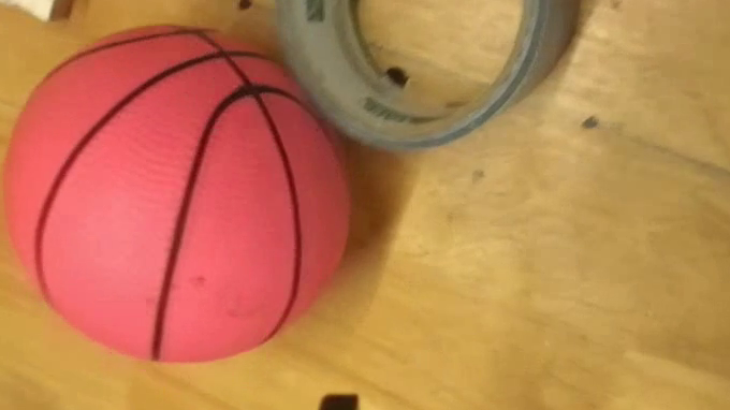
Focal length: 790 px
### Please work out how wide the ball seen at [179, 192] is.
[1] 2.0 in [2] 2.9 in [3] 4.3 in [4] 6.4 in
3

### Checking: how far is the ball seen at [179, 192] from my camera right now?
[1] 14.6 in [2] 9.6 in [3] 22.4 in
2

